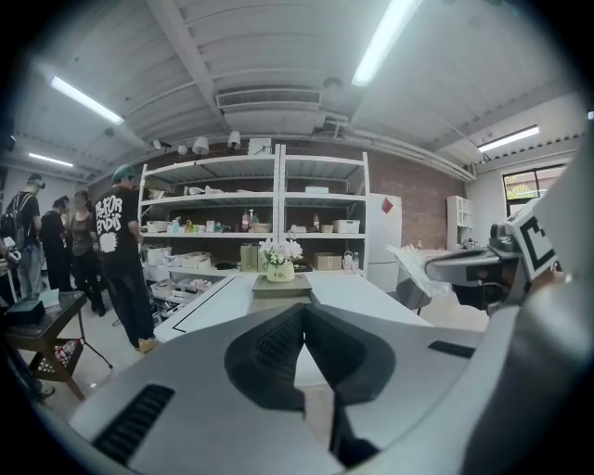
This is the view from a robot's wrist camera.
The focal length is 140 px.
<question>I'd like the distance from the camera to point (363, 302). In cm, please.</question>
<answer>Maybe 49.9 cm.</answer>
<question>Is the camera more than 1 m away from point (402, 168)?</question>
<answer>yes</answer>
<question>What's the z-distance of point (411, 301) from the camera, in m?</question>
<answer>I'd say 0.858 m.</answer>
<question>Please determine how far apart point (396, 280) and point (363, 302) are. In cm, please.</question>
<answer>They're about 154.5 cm apart.</answer>
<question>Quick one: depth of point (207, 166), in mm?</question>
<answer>1435 mm, roughly.</answer>
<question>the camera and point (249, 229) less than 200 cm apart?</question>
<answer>yes</answer>
